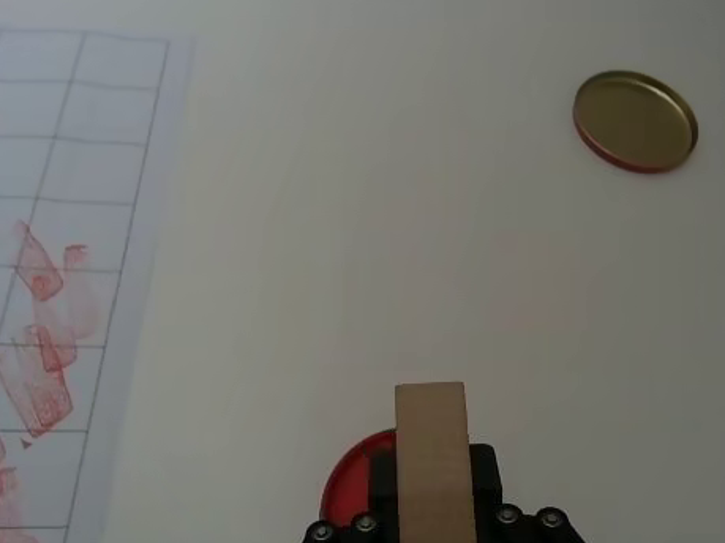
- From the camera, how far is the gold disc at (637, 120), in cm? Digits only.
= 33
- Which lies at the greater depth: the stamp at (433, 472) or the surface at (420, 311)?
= surface at (420, 311)
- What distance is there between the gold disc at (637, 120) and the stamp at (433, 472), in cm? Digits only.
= 26
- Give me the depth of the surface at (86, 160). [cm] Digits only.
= 29
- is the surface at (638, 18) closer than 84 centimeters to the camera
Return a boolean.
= True
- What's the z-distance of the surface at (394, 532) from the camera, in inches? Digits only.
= 6
